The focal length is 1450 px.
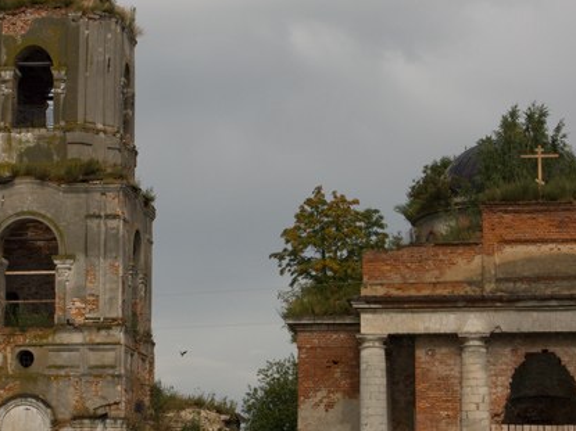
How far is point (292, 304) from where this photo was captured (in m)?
36.9

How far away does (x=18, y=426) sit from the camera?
125 feet

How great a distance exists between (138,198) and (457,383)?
38.5 ft

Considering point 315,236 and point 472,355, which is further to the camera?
point 315,236

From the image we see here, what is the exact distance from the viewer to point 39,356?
38.4m

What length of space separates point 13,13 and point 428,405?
53.1 feet

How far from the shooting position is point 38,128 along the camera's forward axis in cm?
4002

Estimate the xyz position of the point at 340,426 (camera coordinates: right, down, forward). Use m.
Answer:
(1.31, 5.24, 35.89)

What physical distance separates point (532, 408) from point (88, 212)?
1288cm

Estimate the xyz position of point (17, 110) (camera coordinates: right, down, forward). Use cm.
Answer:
(-763, -297, 4087)

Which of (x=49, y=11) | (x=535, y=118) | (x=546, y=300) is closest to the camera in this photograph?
(x=546, y=300)

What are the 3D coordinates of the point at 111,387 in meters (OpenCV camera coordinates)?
(-4.64, 4.53, 38.02)

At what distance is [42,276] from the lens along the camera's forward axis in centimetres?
4141

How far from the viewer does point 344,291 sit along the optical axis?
1485 inches

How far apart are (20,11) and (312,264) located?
15.5 meters

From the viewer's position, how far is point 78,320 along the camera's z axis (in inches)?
1513

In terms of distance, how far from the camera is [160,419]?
4184cm

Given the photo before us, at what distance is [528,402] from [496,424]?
336 cm

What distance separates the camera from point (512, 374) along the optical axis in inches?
1360

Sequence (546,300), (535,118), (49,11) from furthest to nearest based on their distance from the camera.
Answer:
(535,118), (49,11), (546,300)

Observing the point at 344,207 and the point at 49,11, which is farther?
the point at 344,207

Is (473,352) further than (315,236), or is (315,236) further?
(315,236)

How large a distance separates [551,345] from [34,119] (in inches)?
651
